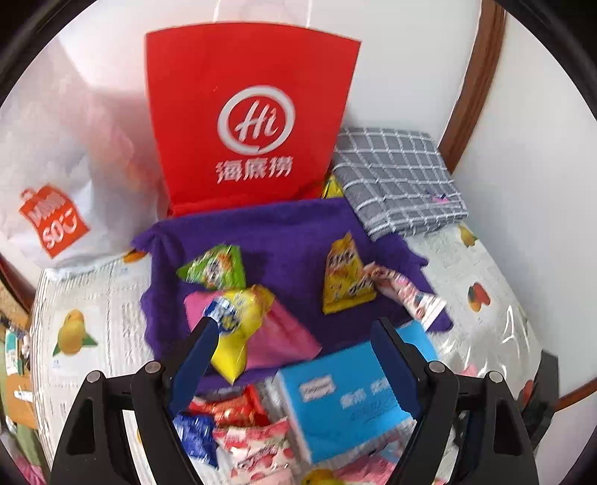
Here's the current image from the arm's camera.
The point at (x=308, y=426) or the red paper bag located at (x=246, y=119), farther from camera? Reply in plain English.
the red paper bag located at (x=246, y=119)
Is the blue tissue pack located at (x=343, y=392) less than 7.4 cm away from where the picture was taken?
No
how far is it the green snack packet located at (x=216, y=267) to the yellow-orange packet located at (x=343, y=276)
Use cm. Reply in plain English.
Somewhere around 13.7 cm.
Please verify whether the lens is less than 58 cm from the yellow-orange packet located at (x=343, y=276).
Yes
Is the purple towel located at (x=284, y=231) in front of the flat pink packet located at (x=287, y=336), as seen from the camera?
No
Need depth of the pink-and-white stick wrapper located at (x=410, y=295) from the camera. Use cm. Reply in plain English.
I'd say 24.8 cm.
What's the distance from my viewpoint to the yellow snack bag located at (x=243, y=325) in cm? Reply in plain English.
The yellow snack bag located at (x=243, y=325) sits about 18.1 cm away.
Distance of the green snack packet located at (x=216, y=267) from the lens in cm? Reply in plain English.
Approximately 21.9 cm.
